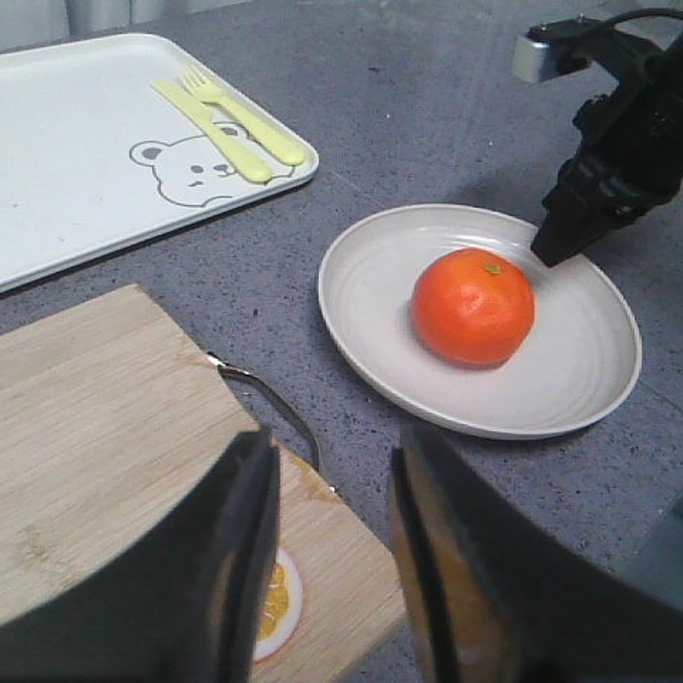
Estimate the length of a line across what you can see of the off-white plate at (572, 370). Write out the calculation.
True span ≈ 19.7 cm
Edges: (323, 260), (633, 384)
Span in pixels = √((633 − 323)² + (384 − 260)²) = 334 px
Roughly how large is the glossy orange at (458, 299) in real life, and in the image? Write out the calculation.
True span ≈ 7.2 cm
Edges: (417, 279), (527, 334)
Span in pixels = √((527 − 417)² + (334 − 279)²) = 123 px
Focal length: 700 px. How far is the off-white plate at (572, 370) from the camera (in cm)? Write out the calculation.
Depth = focal length × true span ÷ span in pixels = 700 × 19.7 ÷ 334 = 41.3 cm
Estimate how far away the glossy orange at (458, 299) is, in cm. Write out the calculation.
Depth = focal length × true span ÷ span in pixels = 700 × 7.2 ÷ 123 = 41.0 cm
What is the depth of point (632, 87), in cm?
38.7
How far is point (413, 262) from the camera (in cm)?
48.8
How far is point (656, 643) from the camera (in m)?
0.061
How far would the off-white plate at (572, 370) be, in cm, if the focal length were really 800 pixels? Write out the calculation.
Depth = focal length × true span ÷ span in pixels = 800 × 19.7 ÷ 334 = 47.2 cm
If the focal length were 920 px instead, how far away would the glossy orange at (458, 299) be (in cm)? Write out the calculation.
Depth = focal length × true span ÷ span in pixels = 920 × 7.2 ÷ 123 = 53.9 cm
